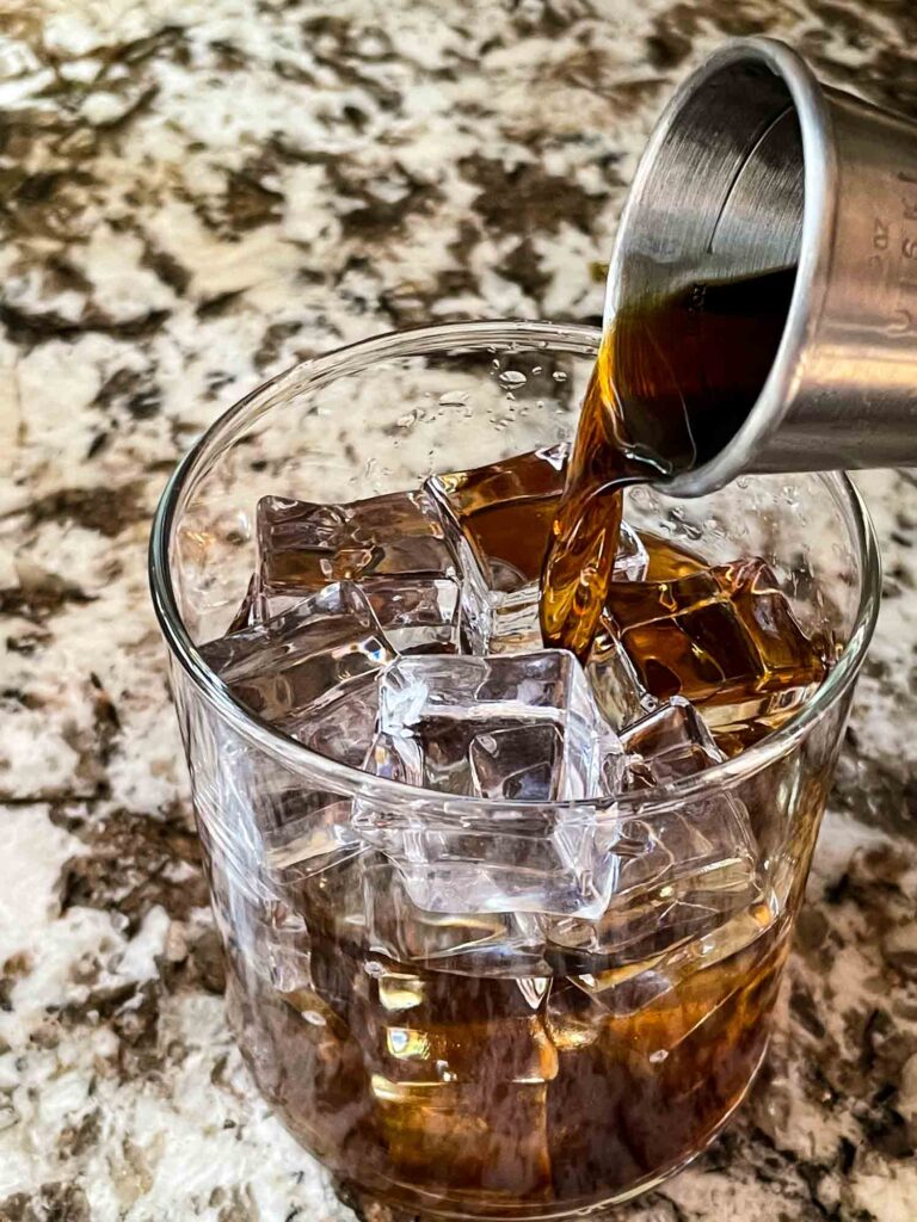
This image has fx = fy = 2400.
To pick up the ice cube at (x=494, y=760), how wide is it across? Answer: About 30 millimeters
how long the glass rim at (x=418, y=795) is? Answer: About 80 millimeters
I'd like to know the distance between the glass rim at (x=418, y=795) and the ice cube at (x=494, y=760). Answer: About 23 millimeters
